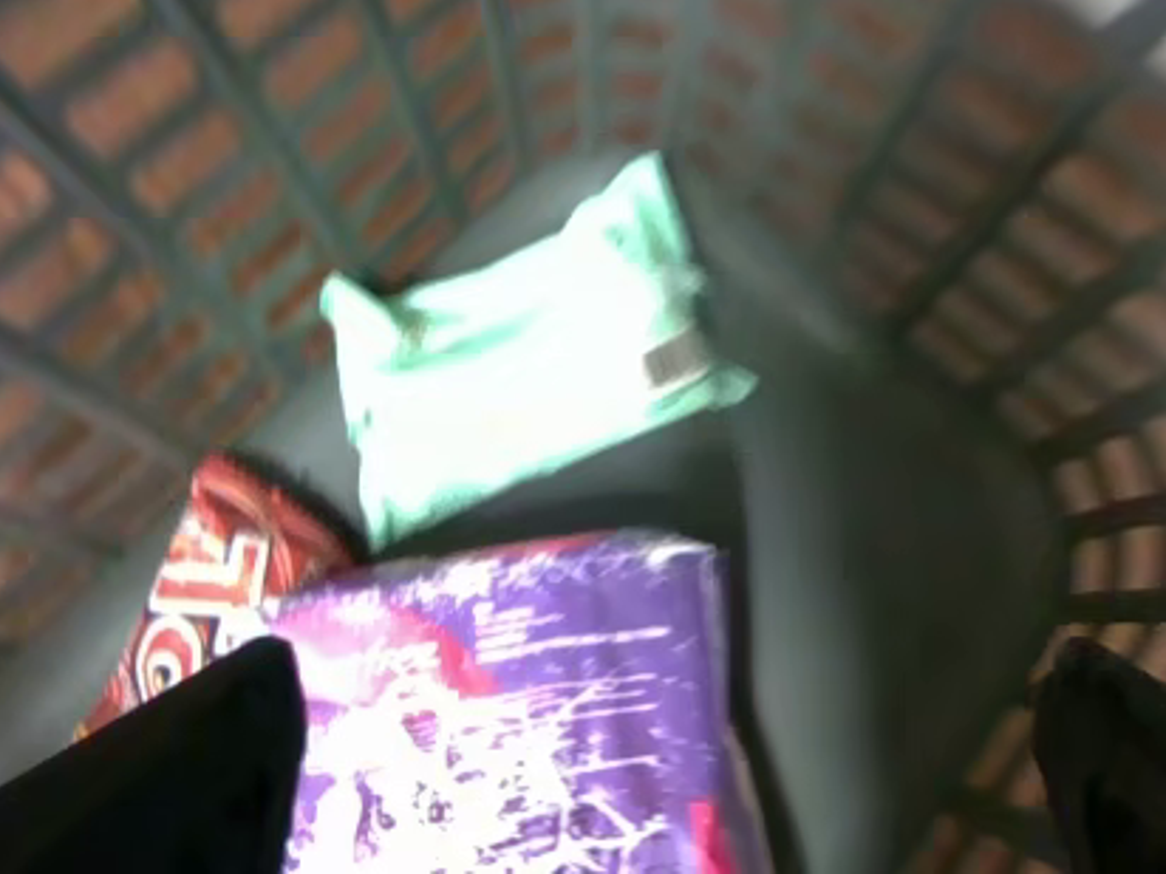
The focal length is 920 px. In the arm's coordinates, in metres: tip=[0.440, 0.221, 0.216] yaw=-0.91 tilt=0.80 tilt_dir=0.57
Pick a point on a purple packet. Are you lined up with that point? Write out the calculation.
Purple packet: pixel (522, 748)
Going straight down, the gripper lands at: (613, 690)
Gap right in the image: about -0.021 m
Gap up in the image: about -0.013 m
Image right, in the arm's axes = (cos(yaw), sin(yaw)) = (cos(-0.91), sin(-0.91)) = (0.614, -0.790)
Image up, in the arm's axes = (-sin(yaw), cos(yaw)) = (0.790, 0.614)
Move = gap right * image right + gap up * image up = -0.021 * (0.614, -0.790) + (-0.013) * (0.790, 0.614) = (-0.023, 0.009) m
Target = tip + move = (0.440, 0.221) + (-0.023, 0.009) = (0.417, 0.230) m
Length of the move = sqrt((-0.023)^2 + 0.009^2) = 0.025 m
Lined up (within 0.02 m)? 0.025 >= 0.02, so no
